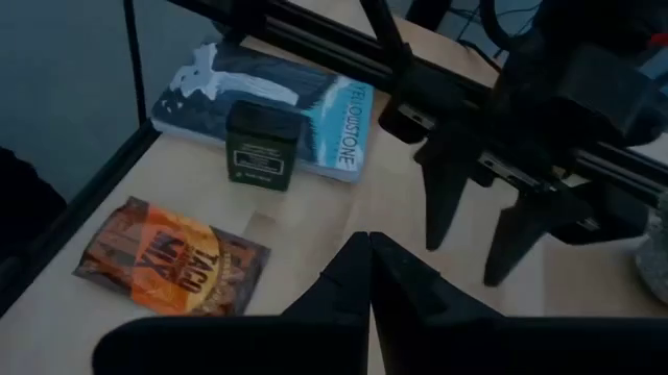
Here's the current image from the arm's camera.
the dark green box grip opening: 0.06 meters.
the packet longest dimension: 0.12 meters.
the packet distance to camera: 0.27 meters.
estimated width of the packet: 0.07 meters.
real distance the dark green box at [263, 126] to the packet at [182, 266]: 0.13 meters.
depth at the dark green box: 0.27 meters.
